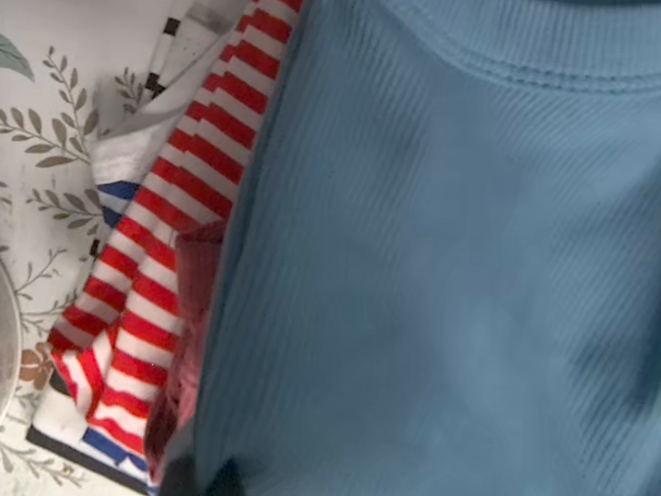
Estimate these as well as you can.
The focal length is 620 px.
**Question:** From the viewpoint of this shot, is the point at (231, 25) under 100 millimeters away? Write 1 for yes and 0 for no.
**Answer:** 0

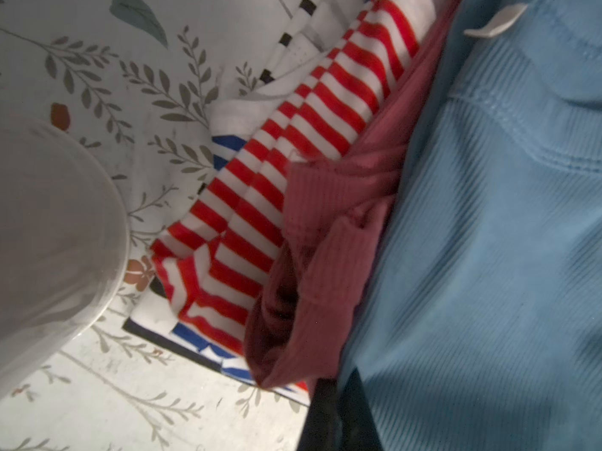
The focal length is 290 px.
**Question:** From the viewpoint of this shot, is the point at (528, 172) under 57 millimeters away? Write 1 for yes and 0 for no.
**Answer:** 0

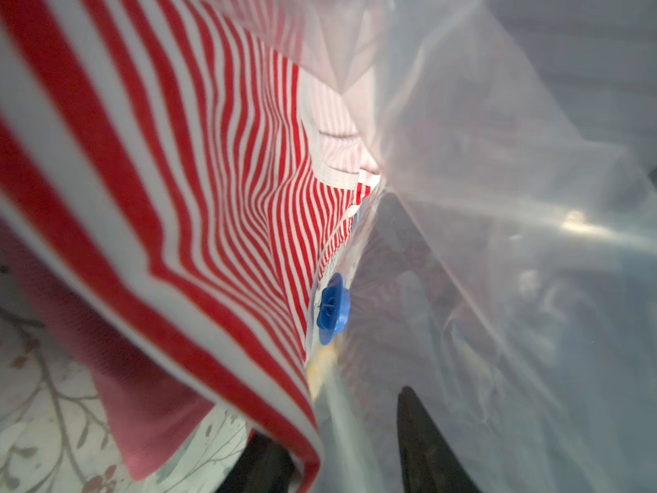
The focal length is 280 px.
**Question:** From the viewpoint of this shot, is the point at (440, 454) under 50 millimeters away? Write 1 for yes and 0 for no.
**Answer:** 0

